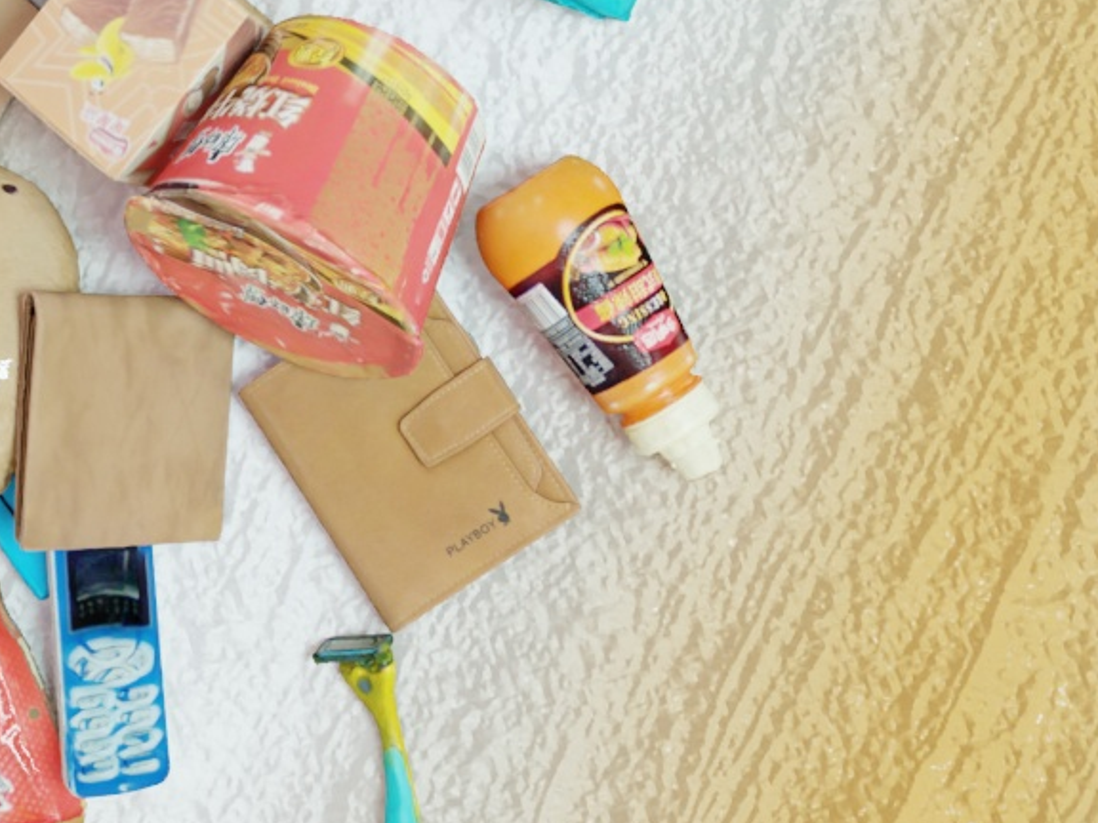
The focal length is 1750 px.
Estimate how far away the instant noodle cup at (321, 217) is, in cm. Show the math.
Edge pixels: (393, 35), (241, 339)
Physical size across the view ≈ 14.5 cm
Size in pixels = sqrt((393 - 241)^2 + (339 - 35)^2) = 340 px
Distance = focal length * physical size / size in pixels = 1750 * 14.5 / 340 = 74.6 cm
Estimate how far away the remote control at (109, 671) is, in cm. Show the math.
Edge pixels: (98, 549), (119, 793)
Physical size across the view ≈ 11.3 cm
Size in pixels = sqrt((119 - 98)^2 + (793 - 549)^2) = 245 px
Distance = focal length * physical size / size in pixels = 1750 * 11.3 / 245 = 80.7 cm
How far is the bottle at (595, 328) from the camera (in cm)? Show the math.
Edge pixels: (540, 170), (693, 479)
Physical size across the view ≈ 14.9 cm
Size in pixels = sqrt((693 - 540)^2 + (479 - 170)^2) = 345 px
Distance = focal length * physical size / size in pixels = 1750 * 14.9 / 345 = 75.6 cm
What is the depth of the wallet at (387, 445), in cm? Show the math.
Edge pixels: (275, 362), (433, 608)
Physical size across the view ≈ 13.1 cm
Size in pixels = sqrt((433 - 275)^2 + (608 - 362)^2) = 292 px
Distance = focal length * physical size / size in pixels = 1750 * 13.1 / 292 = 78.5 cm
